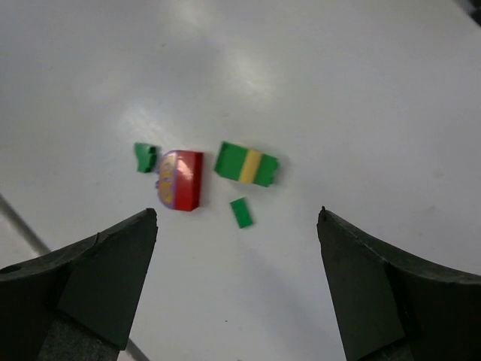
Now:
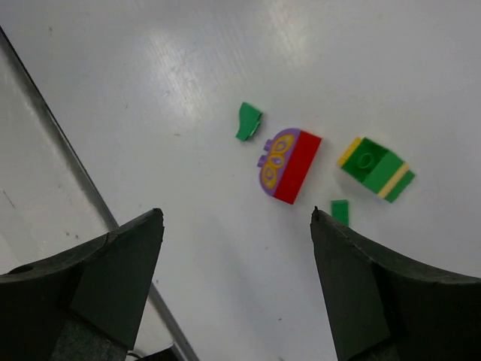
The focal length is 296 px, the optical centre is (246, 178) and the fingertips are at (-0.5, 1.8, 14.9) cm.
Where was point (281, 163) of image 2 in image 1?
[171, 180]
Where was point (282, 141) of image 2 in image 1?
[167, 162]
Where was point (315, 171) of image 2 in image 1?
[210, 180]
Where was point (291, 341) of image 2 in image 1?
[243, 340]
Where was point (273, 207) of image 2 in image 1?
[178, 219]
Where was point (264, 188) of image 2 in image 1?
[165, 204]
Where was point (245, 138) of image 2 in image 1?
[145, 169]
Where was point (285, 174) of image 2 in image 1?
[177, 188]
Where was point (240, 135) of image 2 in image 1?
[141, 169]
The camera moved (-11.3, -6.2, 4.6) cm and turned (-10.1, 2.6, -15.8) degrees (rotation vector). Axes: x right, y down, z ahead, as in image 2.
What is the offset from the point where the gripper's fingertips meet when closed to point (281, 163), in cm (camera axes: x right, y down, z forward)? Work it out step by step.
Same point in image 1: (171, 180)
Lens distortion: small
With the camera's turn undone = (171, 180) rotated by (10.1, -2.6, 15.8) degrees = (165, 104)
Disparity in x = 165 - 281 = -116 px
Pixels from centre = 165 - 246 = -81 px
Depth = (focal length * move right - pixels from centre * move ahead) / disparity = (296 * (-11.3) - (-81) * 4.6) / (-116) = (-3344.8 - (-372.6)) / (-116) = -2972.2 / (-116) = 25.6 cm
Right of the camera = (x - centre x) * depth / focal length = (281 - 246) * 25.6 / 296 = 3.0 cm
Down from the camera = (y - centre y) * depth / focal length = (163 - 178) * 25.6 / 296 = -1.3 cm
Offset = (right, down, depth) - fingertips = (3.0, -1.3, 25.6) - (-0.5, 1.8, 14.9) = (3.5, -3.1, 10.7) cm
Is that point where the fingertips would close? no
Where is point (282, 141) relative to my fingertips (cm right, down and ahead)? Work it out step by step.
Same point in image 1: (167, 162)
Lens distortion: small
With the camera's turn undone = (167, 162) rotated by (10.1, -2.6, 15.8) degrees = (165, 85)
Disparity in x = 165 - 282 = -117 px
Pixels from centre = 165 - 246 = -81 px
Depth = (focal length * move right - pixels from centre * move ahead) / disparity = (296 * (-11.3) - (-81) * 4.6) / (-117) = (-3344.8 - (-372.6)) / (-117) = -2972.2 / (-117) = 25.4 cm
Right of the camera = (x - centre x) * depth / focal length = (282 - 246) * 25.4 / 296 = 3.1 cm
Down from the camera = (y - centre y) * depth / focal length = (141 - 178) * 25.4 / 296 = -3.2 cm
Offset = (right, down, depth) - fingertips = (3.1, -3.2, 25.4) - (-0.5, 1.8, 14.9) = (3.6, -5.0, 10.5) cm
Is that point where the fingertips would close? no
